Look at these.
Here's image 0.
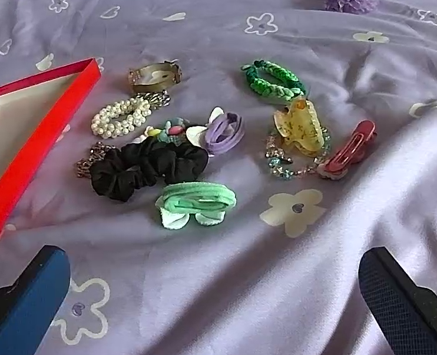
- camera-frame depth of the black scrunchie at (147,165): 255 mm
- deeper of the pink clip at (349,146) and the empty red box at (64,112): the empty red box
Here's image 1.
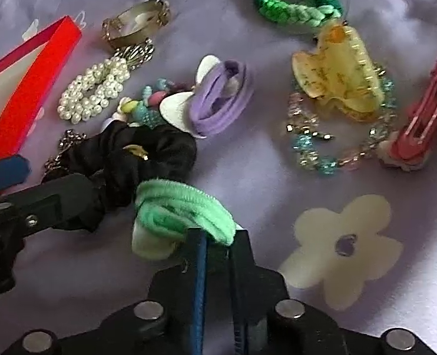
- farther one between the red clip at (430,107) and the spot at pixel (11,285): the red clip at (430,107)
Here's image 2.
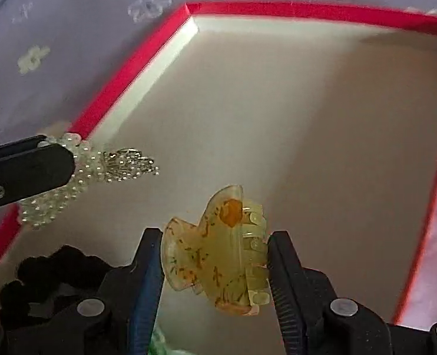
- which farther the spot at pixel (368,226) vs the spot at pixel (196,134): the spot at pixel (196,134)
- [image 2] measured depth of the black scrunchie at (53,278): 174 mm
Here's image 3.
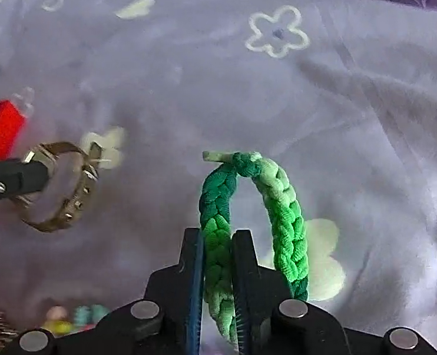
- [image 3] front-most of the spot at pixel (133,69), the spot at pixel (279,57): the spot at pixel (279,57)
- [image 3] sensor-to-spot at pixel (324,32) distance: 218 mm
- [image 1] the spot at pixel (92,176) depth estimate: 173 mm
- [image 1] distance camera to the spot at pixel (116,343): 69 mm
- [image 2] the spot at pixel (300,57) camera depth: 224 mm
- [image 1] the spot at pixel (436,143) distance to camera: 120 mm
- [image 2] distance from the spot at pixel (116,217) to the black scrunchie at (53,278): 51 mm
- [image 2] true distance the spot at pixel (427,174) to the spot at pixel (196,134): 133 mm
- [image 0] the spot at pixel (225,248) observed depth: 204 mm
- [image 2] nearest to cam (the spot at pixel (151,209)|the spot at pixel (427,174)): the spot at pixel (427,174)
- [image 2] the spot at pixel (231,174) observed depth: 195 mm
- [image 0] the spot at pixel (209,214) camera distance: 226 mm
